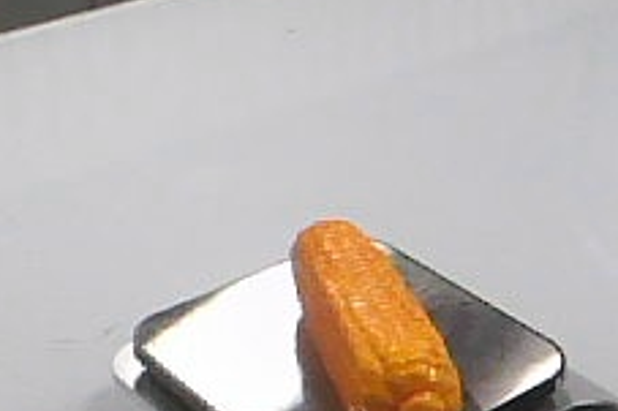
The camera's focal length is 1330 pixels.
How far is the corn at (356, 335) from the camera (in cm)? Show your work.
Physical size ≈ 4.4 cm
Edge pixels: (318, 355), (420, 304)
Size in the image = √((420 − 318)² + (355 − 304)²) = 114 px
Distance = focal length × physical size ÷ size in the image = 1330 × 4.4 ÷ 114 = 51.3 cm
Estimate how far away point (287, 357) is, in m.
0.54
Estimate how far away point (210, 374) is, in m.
0.53
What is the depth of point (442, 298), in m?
0.58
